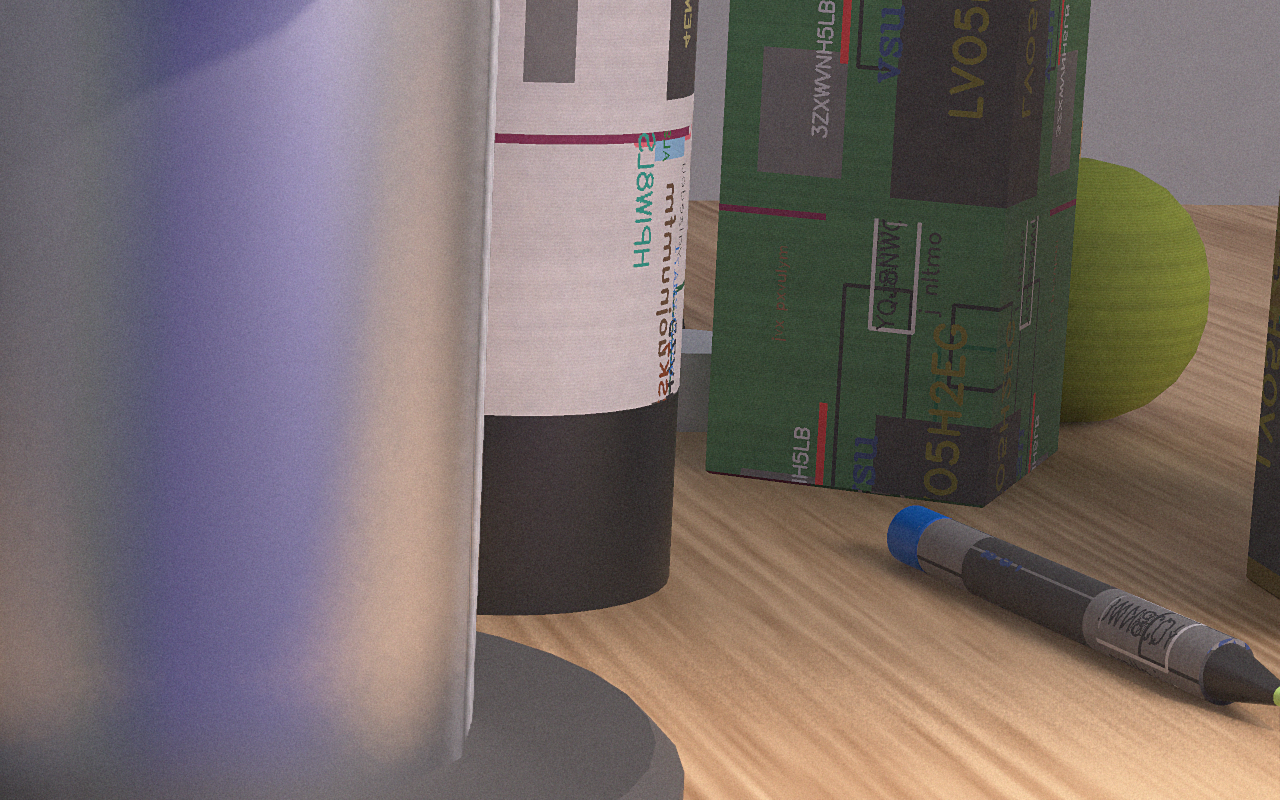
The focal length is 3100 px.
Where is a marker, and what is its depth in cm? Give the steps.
Pixel: (1083, 609)
Opposite edges: (1073, 639), (1099, 581)
Size in pixels = sqrt((1099 - 1073)^2 + (639 - 581)^2) = 64 px
Actual size ≈ 1.2 cm
Depth = focal length * actual size / size in pixels = 3100 * 1.2 / 64 = 58.1 cm
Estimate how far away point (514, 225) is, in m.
0.594
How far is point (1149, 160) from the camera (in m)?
3.822
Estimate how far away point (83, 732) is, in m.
0.373
